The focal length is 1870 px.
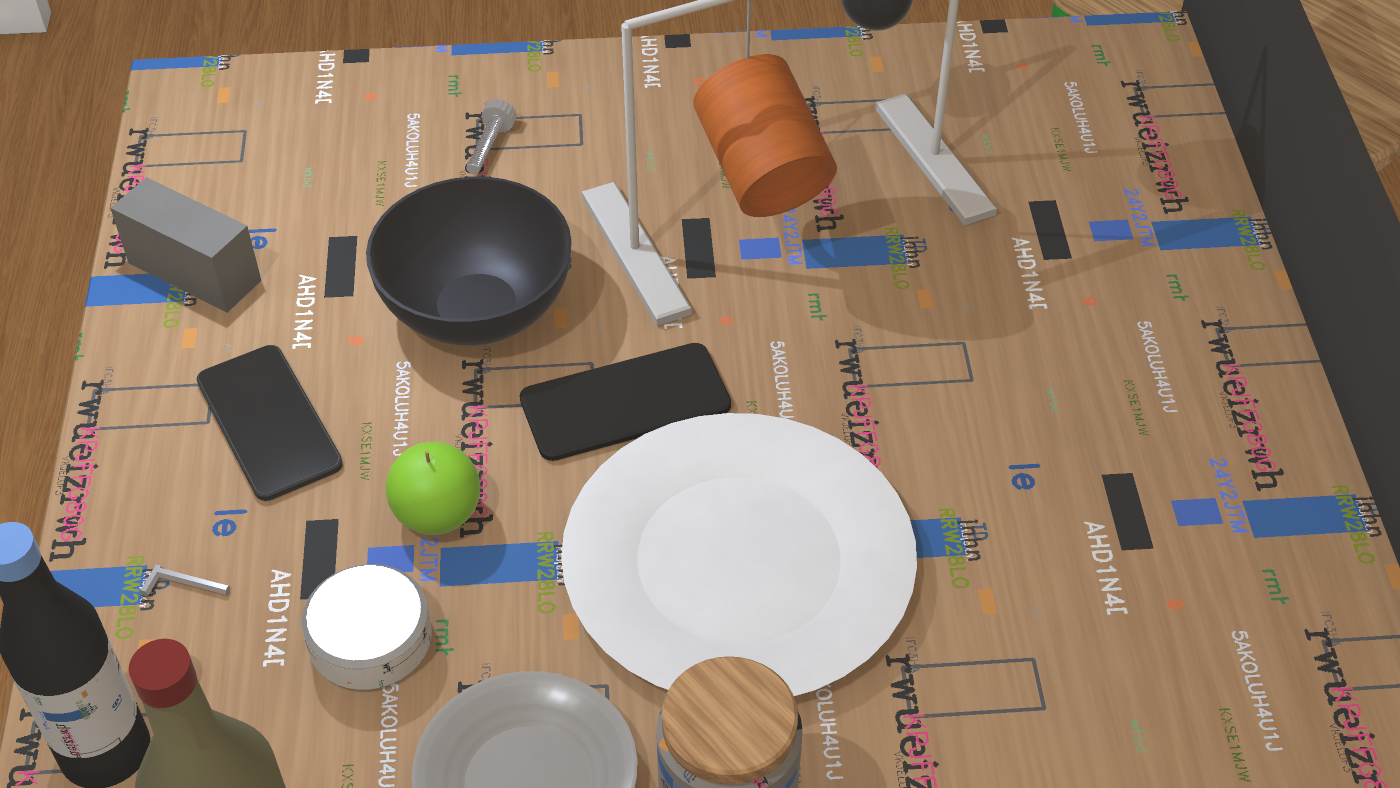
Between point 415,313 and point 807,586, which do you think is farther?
point 415,313

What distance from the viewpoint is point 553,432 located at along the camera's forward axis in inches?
55.37

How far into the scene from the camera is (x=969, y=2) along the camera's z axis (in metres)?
2.845

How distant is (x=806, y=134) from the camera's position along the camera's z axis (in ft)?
4.630

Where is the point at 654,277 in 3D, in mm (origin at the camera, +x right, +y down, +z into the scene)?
(-37, -94, 1506)

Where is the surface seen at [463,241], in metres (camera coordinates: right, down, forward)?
(-0.192, -0.124, 1.524)

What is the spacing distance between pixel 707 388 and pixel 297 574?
337 mm

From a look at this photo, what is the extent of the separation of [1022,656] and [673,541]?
0.849 feet

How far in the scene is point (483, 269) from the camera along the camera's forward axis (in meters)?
1.522

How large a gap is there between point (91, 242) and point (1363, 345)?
1.736 meters

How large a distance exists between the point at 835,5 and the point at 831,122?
49.15 inches

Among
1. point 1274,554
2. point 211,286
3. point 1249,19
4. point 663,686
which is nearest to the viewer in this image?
point 663,686

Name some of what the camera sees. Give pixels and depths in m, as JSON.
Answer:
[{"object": "block", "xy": [186, 244], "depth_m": 1.459}, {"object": "bottle", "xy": [66, 669], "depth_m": 1.120}]

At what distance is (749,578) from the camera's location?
4.347 feet

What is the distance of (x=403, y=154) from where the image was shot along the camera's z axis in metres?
1.619

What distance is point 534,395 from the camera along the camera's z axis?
56.30 inches

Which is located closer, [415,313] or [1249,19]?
[415,313]

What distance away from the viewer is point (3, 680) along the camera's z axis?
6.785 ft
